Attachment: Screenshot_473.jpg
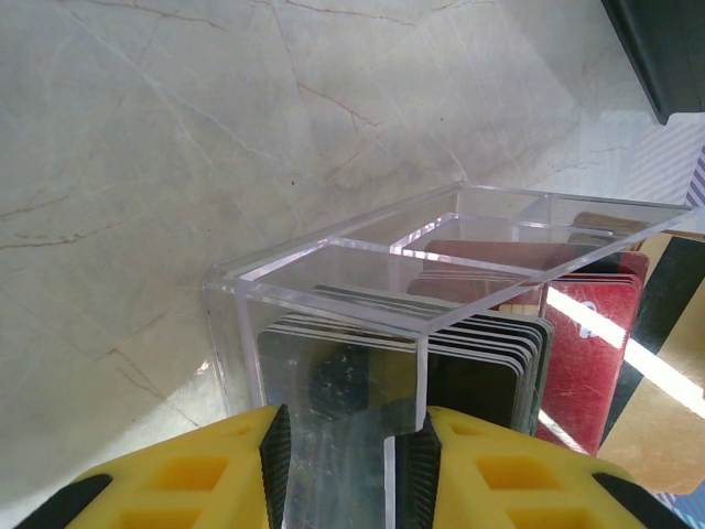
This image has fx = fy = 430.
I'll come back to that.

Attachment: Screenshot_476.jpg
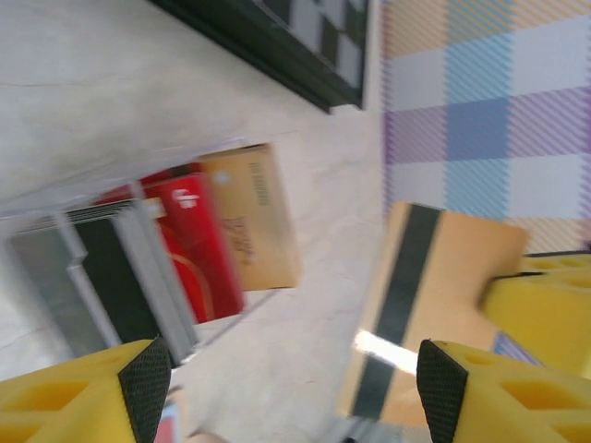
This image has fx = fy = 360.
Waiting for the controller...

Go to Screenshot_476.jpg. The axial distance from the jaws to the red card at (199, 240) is 9.9 centimeters.
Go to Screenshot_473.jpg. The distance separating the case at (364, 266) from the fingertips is 3.8 centimeters.
